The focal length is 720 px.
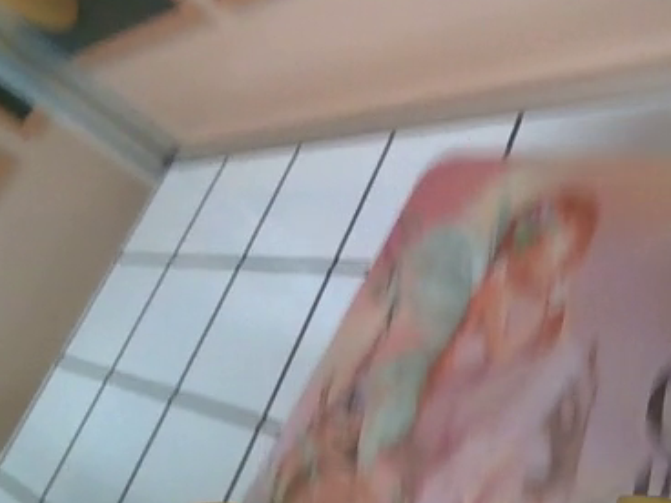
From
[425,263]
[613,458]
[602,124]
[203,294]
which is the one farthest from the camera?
[203,294]

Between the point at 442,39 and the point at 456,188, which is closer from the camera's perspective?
the point at 456,188

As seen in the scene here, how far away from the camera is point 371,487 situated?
8.23 inches

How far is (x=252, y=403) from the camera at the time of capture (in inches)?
16.41

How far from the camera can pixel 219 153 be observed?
0.638 meters

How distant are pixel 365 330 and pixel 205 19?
13.80 inches

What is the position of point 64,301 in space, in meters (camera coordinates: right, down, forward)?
(-0.253, 0.048, 0.705)

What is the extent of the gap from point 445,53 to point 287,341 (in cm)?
19.6

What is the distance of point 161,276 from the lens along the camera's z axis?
587mm

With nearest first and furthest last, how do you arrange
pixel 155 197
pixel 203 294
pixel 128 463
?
pixel 128 463, pixel 203 294, pixel 155 197

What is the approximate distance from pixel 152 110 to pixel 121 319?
21.5 cm

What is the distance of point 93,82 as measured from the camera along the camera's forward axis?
0.701 m

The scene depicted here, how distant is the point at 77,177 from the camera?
724 mm

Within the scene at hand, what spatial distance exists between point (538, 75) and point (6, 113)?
50.5cm

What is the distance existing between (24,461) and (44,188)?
260 millimetres

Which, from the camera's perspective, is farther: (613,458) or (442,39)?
(442,39)

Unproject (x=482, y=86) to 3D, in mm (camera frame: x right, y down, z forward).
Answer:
(88, -99, 427)

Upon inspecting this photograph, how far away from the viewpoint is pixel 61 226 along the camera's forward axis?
71.1cm

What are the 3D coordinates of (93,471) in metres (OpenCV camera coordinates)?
(-0.161, 0.147, 0.495)

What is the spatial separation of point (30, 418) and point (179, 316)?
181 mm

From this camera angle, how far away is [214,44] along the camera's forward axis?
1.796 feet

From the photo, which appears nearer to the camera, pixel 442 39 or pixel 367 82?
pixel 442 39

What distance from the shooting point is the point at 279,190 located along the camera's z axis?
528 mm
